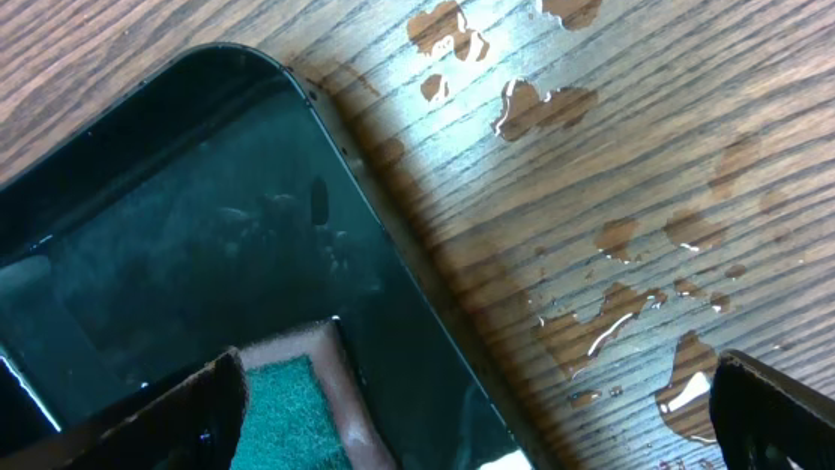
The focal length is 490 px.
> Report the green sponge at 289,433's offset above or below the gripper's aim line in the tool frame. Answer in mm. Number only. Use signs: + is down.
64
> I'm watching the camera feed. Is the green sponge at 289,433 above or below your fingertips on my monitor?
below
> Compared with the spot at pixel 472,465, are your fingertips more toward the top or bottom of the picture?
top
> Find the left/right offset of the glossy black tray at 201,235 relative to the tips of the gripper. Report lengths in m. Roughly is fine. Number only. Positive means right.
-0.10
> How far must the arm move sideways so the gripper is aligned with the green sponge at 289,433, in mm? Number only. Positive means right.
-61
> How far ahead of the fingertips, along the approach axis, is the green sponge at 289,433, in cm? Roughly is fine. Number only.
4
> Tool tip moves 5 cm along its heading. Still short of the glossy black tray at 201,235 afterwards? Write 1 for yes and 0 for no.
1
